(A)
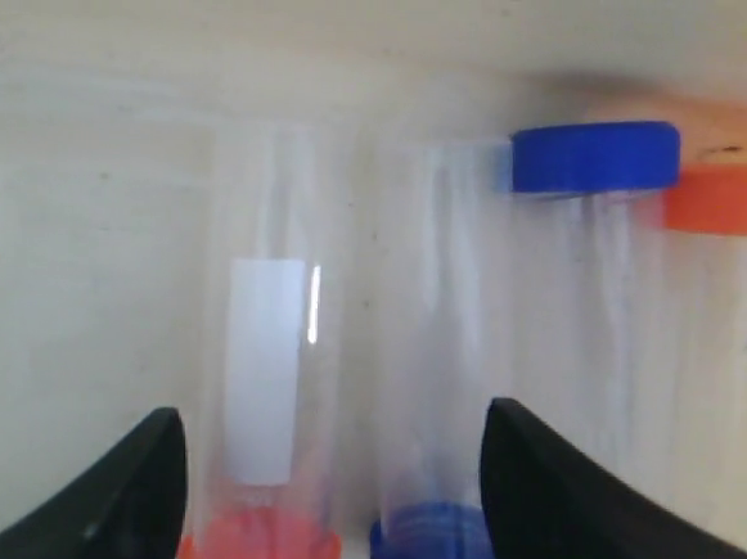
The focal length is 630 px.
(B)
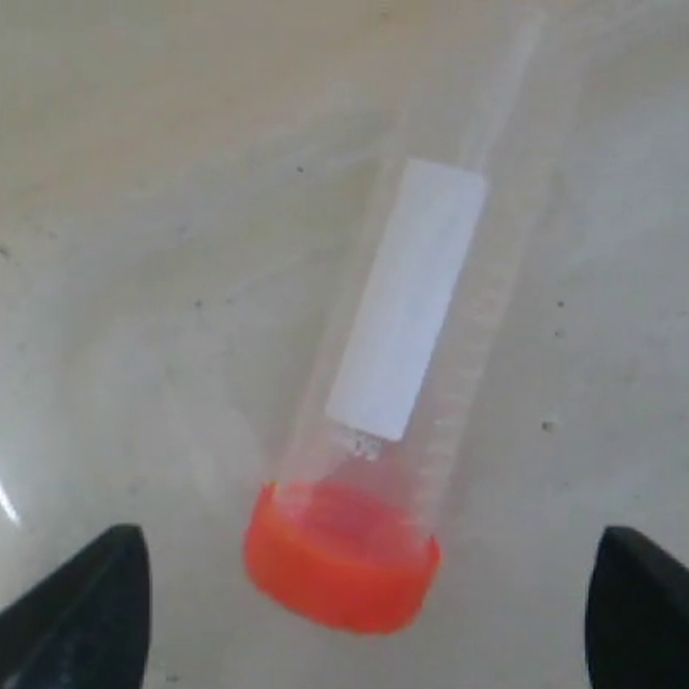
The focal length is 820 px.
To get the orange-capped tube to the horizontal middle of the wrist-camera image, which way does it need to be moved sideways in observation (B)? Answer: left
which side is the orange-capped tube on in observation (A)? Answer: left
